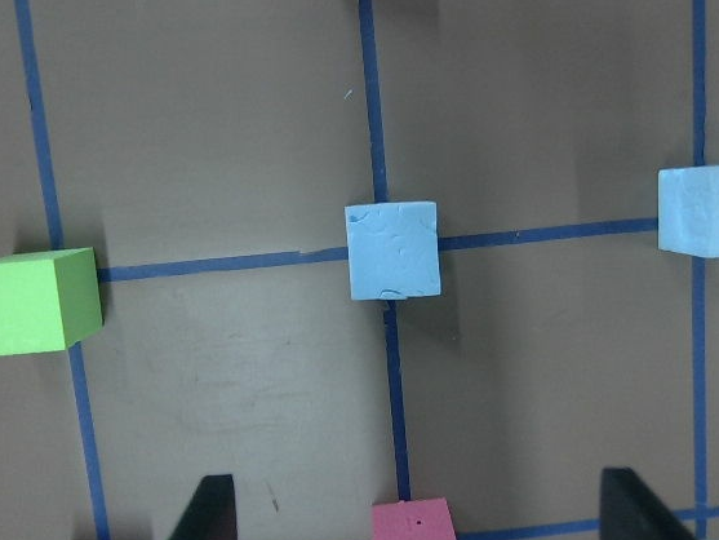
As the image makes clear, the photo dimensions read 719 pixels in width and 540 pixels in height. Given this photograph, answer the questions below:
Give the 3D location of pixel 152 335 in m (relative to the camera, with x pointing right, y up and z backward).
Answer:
(-0.155, -0.049, -0.453)

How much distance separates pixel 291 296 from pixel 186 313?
79 millimetres

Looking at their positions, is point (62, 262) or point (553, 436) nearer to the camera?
point (62, 262)

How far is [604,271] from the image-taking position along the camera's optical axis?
452 millimetres

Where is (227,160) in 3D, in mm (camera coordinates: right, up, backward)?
(-95, 79, -436)

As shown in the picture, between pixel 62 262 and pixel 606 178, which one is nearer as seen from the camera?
pixel 62 262

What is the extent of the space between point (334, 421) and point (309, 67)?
26.5cm

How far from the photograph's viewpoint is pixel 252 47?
425 mm

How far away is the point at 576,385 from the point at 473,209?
0.526 feet

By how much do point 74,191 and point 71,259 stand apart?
57 millimetres

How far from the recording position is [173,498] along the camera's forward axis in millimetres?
471

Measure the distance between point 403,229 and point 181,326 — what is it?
18.9cm

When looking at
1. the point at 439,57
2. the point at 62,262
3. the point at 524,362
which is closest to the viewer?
the point at 62,262

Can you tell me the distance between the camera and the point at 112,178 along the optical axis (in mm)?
436

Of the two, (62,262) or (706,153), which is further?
(706,153)

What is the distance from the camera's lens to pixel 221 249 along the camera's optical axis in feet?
1.46

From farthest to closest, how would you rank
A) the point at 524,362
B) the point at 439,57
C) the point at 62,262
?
1. the point at 524,362
2. the point at 439,57
3. the point at 62,262

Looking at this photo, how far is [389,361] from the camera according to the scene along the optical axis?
45.9 cm

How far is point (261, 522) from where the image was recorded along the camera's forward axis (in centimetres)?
47.5

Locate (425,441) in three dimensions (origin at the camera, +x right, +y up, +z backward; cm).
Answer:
(5.2, -13.4, -46.8)

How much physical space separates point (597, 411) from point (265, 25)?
0.38m

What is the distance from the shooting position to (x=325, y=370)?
45.9cm

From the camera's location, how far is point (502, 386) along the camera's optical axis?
46.3cm
